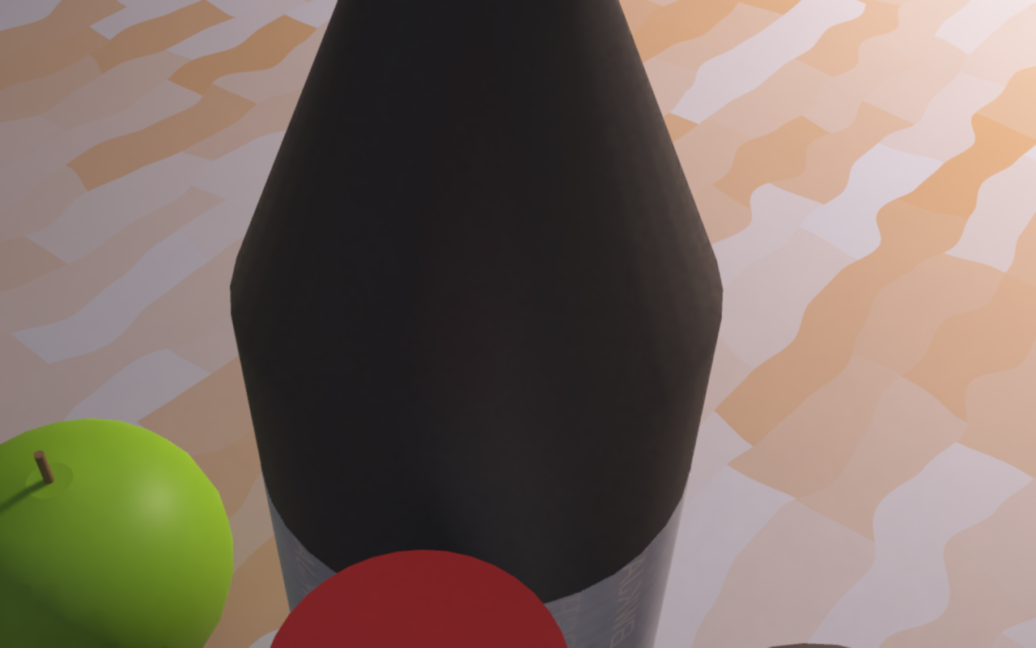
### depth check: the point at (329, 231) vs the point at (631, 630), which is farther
the point at (631, 630)

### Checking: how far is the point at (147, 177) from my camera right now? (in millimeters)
497mm

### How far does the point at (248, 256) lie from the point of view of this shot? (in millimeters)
170mm

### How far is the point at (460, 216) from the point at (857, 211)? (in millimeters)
384mm

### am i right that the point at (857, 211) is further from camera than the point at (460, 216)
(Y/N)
Y

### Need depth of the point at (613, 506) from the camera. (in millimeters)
171mm

